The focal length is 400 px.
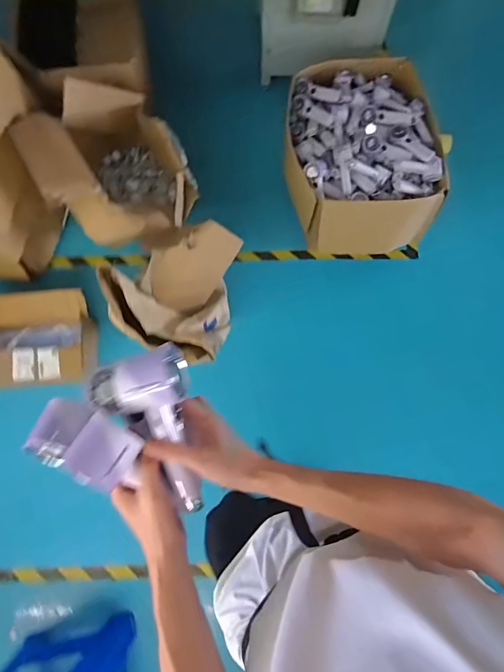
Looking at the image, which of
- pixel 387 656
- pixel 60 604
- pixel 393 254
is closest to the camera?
pixel 387 656

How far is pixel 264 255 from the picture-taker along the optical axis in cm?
176.4

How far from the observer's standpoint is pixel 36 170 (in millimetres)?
1098

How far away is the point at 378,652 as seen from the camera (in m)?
0.261

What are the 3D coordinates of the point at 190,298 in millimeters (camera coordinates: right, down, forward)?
(-219, -133, 1425)

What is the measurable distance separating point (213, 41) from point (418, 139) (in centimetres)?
132.6

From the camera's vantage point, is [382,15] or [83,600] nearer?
[83,600]

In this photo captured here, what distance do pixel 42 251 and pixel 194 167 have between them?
1373mm

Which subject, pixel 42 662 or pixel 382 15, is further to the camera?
pixel 382 15

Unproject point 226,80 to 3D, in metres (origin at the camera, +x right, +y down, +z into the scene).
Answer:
(-0.143, -1.453, 2.265)

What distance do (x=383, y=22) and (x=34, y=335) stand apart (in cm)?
185.2

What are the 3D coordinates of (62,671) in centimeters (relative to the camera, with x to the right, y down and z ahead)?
(-60.5, 107.3, 127.4)

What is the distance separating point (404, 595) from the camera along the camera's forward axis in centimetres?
29.8

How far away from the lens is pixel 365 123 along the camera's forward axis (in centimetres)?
150.6

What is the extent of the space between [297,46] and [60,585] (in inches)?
92.13

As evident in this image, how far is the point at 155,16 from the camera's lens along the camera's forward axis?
2057 mm

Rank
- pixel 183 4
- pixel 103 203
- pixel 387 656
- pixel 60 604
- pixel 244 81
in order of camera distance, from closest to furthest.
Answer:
pixel 387 656 → pixel 103 203 → pixel 60 604 → pixel 183 4 → pixel 244 81

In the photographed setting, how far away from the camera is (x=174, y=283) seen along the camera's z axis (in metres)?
1.389

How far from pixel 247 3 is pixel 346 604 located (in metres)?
2.483

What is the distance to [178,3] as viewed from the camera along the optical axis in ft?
6.536

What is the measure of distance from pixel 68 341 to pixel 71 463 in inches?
50.19

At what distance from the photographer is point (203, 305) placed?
1464 millimetres
